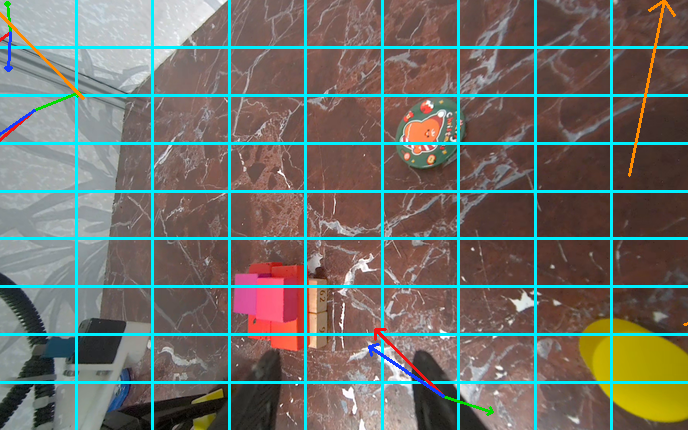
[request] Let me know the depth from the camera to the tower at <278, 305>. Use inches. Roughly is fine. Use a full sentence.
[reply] In this image, the depth of the tower at <278, 305> is roughly 8 inches.
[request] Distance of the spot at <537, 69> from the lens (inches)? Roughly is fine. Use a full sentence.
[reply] The estimated depth of the spot at <537, 69> from the camera is 6 inches.
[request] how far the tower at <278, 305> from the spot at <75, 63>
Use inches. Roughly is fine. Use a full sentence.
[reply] The estimated distance from the spot at <75, 63> to the tower at <278, 305> is 28 inches.
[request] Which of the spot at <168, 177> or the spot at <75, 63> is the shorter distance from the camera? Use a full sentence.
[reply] Between the spot at <168, 177> and the spot at <75, 63>, the one more in the foreground is the spot at <168, 177>.
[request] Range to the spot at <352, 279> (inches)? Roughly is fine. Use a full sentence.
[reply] Measured from the camera, the spot at <352, 279> is 8 inches away.
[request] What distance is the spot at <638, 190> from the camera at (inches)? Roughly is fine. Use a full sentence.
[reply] The camera is separated from the spot at <638, 190> by 5 inches.
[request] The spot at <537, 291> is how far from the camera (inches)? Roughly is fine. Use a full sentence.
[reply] The spot at <537, 291> sits 6 inches from the camera.
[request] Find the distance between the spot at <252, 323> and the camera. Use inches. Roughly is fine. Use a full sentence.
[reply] The depth at the spot at <252, 323> is 9 inches.
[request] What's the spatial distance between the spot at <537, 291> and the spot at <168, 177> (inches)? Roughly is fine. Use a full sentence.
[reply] The distance of the spot at <537, 291> from the spot at <168, 177> is about 19 inches.
